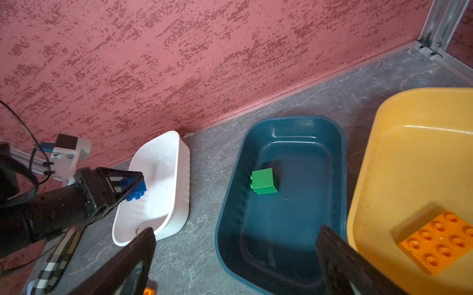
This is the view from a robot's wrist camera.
<question>Is it wrong to say the orange studded plastic brick at (431, 255) isn't to the left of the green square plastic brick at (263, 177)?</question>
<answer>no</answer>
<question>To keep clear of the orange studded plastic brick at (431, 255), should the operator jog the gripper to the left or right, as seen in the camera image?</question>
<answer>left</answer>
<question>Suppose a sound pulse were emitted from the camera. Which would it hit sooner, the orange studded plastic brick at (431, 255) or the green square plastic brick at (263, 177)?</question>
<answer>the orange studded plastic brick</answer>
<question>To crop the orange studded plastic brick at (431, 255) out of the photo while keeping the green square plastic brick at (263, 177), which edge should you trim from: bottom or top?</question>
<answer>bottom</answer>
